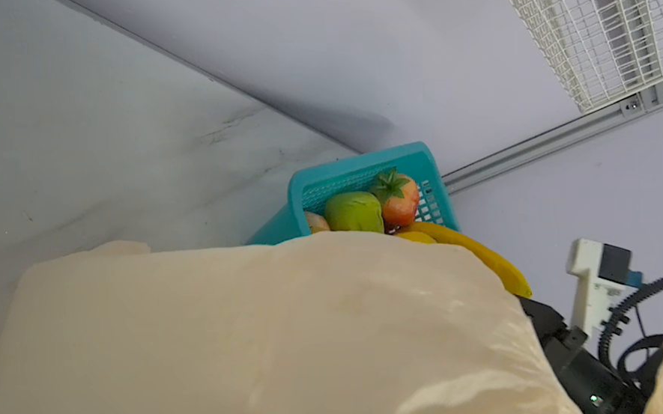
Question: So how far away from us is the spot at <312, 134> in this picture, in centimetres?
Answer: 67.4

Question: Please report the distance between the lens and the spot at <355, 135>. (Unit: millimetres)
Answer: 751

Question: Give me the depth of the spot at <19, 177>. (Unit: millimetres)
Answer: 355

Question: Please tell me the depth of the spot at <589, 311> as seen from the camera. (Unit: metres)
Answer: 0.426

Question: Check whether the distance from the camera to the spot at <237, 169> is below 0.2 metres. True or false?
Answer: false

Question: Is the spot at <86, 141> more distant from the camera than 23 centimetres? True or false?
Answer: true

